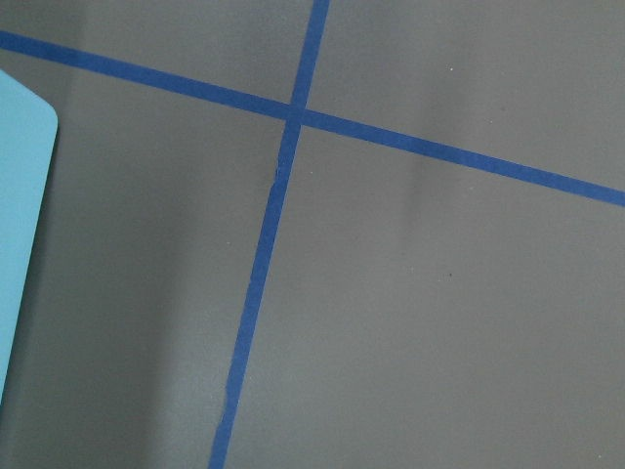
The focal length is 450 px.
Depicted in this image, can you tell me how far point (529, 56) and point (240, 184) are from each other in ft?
0.70

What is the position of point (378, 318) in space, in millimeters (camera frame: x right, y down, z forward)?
(45, 58, 307)

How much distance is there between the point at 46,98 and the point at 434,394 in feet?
1.03

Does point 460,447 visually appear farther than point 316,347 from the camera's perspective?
Yes

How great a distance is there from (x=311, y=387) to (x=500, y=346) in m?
0.14

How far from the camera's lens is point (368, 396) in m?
0.31

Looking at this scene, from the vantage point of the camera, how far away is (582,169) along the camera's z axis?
319mm

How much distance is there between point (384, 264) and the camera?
0.30m

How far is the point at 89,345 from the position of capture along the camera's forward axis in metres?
0.28

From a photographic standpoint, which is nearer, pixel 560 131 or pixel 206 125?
pixel 206 125

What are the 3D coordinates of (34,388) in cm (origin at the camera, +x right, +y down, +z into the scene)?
(-17.3, 9.7, 27.9)

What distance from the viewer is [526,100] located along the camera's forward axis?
12.18 inches

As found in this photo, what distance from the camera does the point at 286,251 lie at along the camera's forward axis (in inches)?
11.60

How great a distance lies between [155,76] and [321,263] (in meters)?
0.16

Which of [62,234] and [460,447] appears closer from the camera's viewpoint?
[62,234]

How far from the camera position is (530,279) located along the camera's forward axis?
32.0 centimetres

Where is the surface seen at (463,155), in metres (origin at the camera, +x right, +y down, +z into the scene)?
(0.102, -0.052, 0.306)

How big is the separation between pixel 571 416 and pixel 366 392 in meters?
0.16

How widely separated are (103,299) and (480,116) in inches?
10.79

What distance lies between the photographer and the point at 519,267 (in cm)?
31.8

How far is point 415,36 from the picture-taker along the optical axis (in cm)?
29.5
